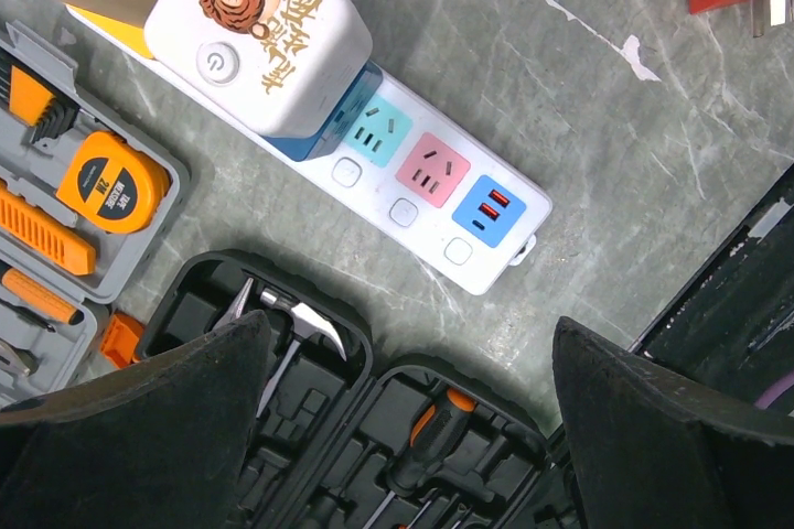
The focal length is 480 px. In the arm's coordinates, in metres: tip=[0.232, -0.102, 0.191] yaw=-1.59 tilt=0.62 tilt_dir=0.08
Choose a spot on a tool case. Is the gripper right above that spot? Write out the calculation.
Tool case: at (13, 148)
Where the gripper would land: (437, 230)
Offset right in the picture ~ -0.280 m
Offset up in the picture ~ 0.047 m
Picture right, in the arm's axes = (cos(yaw), sin(yaw)) = (cos(-1.59), sin(-1.59)) = (-0.019, -1.000)
Picture up, in the arm's axes = (-sin(yaw), cos(yaw)) = (1.000, -0.019)
Move = offset right * picture right + offset up * picture up = -0.280 * (-0.019, -1.000) + 0.047 * (1.000, -0.019) = (0.052, 0.279) m
New position = tip + move = (0.232, -0.102) + (0.052, 0.279) = (0.284, 0.177) m
Distance to move = sqrt(0.052**2 + 0.279**2) = 0.284 m
Lined up (within 0.02 m)? 0.284 >= 0.02, so no
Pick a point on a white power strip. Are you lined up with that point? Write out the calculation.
White power strip: at (471, 236)
Where the gripper would land: (437, 230)
Offset right in the picture ~ 0.021 m
Offset up in the picture ~ -0.004 m
Picture right, in the arm's axes = (cos(yaw), sin(yaw)) = (cos(-1.59), sin(-1.59)) = (-0.019, -1.000)
Picture up, in the arm's axes = (-sin(yaw), cos(yaw)) = (1.000, -0.019)
Move = offset right * picture right + offset up * picture up = 0.021 * (-0.019, -1.000) + (-0.004) * (1.000, -0.019) = (-0.004, -0.021) m
New position = tip + move = (0.232, -0.102) + (-0.004, -0.021) = (0.228, -0.123) m
Distance to move = sqrt((-0.004)**2 + (-0.021)**2) = 0.021 m
Lined up (within 0.02 m)? 0.021 >= 0.02, so no
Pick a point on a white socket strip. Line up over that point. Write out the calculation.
White socket strip: at (361, 184)
Where the gripper would land: (437, 230)
Offset right in the picture ~ -0.047 m
Offset up in the picture ~ 0.027 m
Picture right, in the arm's axes = (cos(yaw), sin(yaw)) = (cos(-1.59), sin(-1.59)) = (-0.019, -1.000)
Picture up, in the arm's axes = (-sin(yaw), cos(yaw)) = (1.000, -0.019)
Move = offset right * picture right + offset up * picture up = -0.047 * (-0.019, -1.000) + 0.027 * (1.000, -0.019) = (0.028, 0.046) m
New position = tip + move = (0.232, -0.102) + (0.028, 0.046) = (0.260, -0.056) m
Distance to move = sqrt(0.028**2 + 0.046**2) = 0.054 m
Lined up before moving (within 0.02 m)? 0.054 >= 0.02, so no
